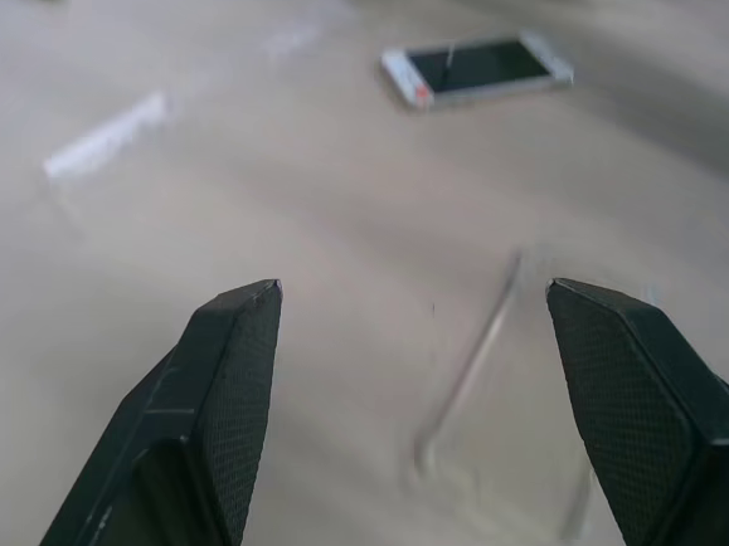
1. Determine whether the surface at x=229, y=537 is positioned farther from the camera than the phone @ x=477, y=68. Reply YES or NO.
NO
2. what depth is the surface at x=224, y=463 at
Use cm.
Approximately 6.6 cm.
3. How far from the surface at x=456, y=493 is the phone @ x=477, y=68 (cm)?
~24.5 cm
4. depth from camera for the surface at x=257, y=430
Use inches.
It's about 3.2 in away.
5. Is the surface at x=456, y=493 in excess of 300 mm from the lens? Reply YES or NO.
NO
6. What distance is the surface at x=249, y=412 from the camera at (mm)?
About 77 mm from the camera.
